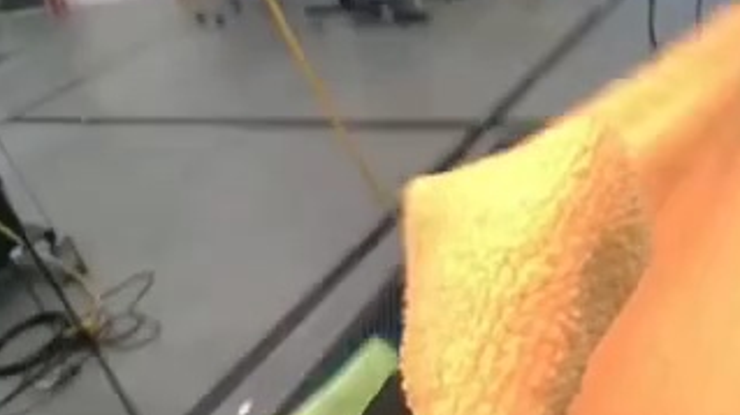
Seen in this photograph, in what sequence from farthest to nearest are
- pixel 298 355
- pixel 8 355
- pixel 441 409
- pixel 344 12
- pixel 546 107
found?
pixel 344 12
pixel 546 107
pixel 8 355
pixel 298 355
pixel 441 409

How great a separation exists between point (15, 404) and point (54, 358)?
203 millimetres

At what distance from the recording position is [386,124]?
324.5 cm

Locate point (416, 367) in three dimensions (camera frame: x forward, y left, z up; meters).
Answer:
(0.085, -0.005, -0.018)

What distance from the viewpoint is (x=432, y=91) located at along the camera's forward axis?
3.39 meters

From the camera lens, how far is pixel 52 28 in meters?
6.05

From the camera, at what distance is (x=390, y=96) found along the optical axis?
11.400 feet

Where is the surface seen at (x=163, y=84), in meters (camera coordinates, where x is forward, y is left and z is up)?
(4.694, 1.272, 0.748)

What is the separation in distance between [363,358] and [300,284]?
1985 mm

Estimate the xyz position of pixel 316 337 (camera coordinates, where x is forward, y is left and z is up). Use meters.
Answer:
(2.061, 0.149, -0.362)

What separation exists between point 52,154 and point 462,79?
88.23 inches

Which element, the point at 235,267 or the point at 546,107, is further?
the point at 546,107

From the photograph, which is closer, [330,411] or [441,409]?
[441,409]

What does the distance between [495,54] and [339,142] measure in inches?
36.18

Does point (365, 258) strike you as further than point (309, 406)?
Yes

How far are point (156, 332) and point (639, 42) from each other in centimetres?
228.3

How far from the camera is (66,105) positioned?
4.77 meters

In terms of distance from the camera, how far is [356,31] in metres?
4.51

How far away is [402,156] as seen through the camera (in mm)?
2934

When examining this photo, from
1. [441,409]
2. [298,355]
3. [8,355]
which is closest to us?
[441,409]

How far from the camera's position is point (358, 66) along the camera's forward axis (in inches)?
155.72

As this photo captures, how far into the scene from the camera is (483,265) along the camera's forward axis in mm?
87

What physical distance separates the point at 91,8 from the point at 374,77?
357.0cm
